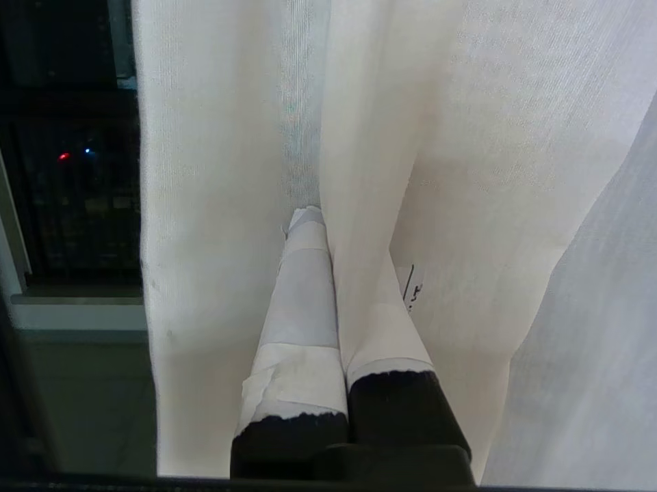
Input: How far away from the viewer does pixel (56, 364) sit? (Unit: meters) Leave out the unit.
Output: 1.91
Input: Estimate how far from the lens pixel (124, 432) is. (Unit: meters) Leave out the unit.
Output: 1.66
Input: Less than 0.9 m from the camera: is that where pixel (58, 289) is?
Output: Nope.
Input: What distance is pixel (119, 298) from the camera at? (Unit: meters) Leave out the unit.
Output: 2.03
